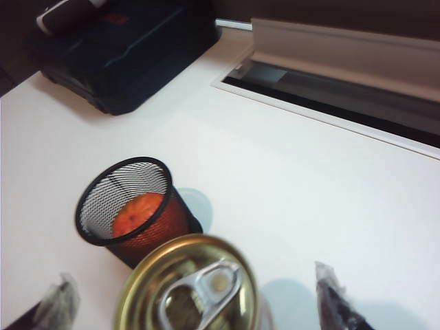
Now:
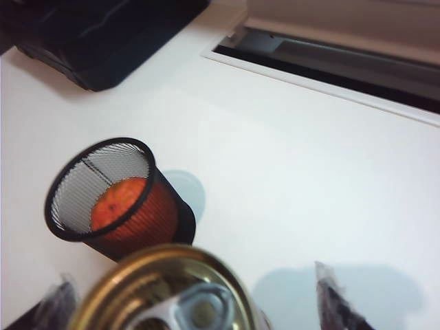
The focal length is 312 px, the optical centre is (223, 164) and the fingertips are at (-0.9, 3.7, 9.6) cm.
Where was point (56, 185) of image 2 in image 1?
[84, 197]
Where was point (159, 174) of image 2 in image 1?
[175, 191]
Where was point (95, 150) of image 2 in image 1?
[119, 167]
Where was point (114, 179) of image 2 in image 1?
[133, 194]
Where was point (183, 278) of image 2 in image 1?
[206, 259]
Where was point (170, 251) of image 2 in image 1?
[196, 239]
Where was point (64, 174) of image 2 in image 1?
[91, 188]
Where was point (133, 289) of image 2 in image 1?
[169, 263]
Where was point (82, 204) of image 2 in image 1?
[105, 215]
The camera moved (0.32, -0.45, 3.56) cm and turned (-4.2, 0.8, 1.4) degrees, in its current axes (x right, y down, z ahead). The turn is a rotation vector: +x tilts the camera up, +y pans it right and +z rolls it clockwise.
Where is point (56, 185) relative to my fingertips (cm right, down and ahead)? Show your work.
Match in image 1: (84, 197)
Lens distortion: small
With the camera's turn undone = (84, 197) rotated by (4.2, -0.8, -1.4) degrees = (80, 178)
Parallax in x = 80 − 56 = 24 px
Pixels from centre = 80 − 223 = -143 px
Depth = (focal length × move right − pixels from centre × move ahead) / parallax = (312 × 0.32 − (-143) × 3.56) / 24 = (99.84 − (-509.08)) / 24 = 608.92 / 24 = 25.4 cm
Right of the camera = (x − centre x) × depth / focal length = (56 − 223) × 25.4 / 312 = -13.6 cm
Down from the camera = (y − centre y) × depth / focal length = (185 − 164) × 25.4 / 312 = 1.7 cm
Offset = (right, down, depth) − fingertips = (-13.6, 1.7, 25.4) − (-0.9, 3.7, 9.6) = (-12.7, -2.0, 15.8) cm
Between the fingers? no
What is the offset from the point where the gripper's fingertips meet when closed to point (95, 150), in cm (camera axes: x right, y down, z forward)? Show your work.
Match in image 1: (119, 167)
Lens distortion: small
With the camera's turn undone = (119, 167) rotated by (4.2, -0.8, -1.4) degrees = (114, 147)
Parallax in x = 114 − 95 = 19 px
Pixels from centre = 114 − 223 = -109 px
Depth = (focal length × move right − pixels from centre × move ahead) / parallax = (312 × 0.32 − (-109) × 3.56) / 19 = (99.84 − (-388.04)) / 19 = 487.88 / 19 = 25.7 cm
Right of the camera = (x − centre x) × depth / focal length = (95 − 223) × 25.7 / 312 = -10.5 cm
Down from the camera = (y − centre y) × depth / focal length = (150 − 164) × 25.7 / 312 = -1.2 cm
Offset = (right, down, depth) − fingertips = (-10.5, -1.2, 25.7) − (-0.9, 3.7, 9.6) = (-9.6, -4.9, 16.1) cm
Between the fingers? no
